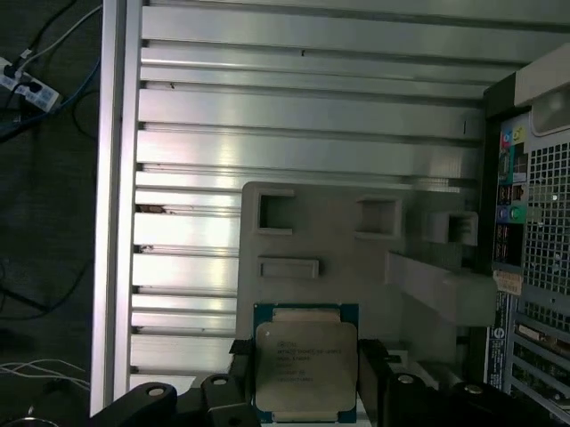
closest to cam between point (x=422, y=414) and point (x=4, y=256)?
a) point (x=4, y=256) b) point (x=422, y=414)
b)
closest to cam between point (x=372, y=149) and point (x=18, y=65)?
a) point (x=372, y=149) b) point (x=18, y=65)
a)
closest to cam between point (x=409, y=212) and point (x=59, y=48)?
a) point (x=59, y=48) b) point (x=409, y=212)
b)
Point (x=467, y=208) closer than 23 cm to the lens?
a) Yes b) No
b)
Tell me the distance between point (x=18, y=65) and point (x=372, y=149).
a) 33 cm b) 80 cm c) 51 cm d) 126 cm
d)
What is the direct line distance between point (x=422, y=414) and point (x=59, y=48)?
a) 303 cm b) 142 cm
b)
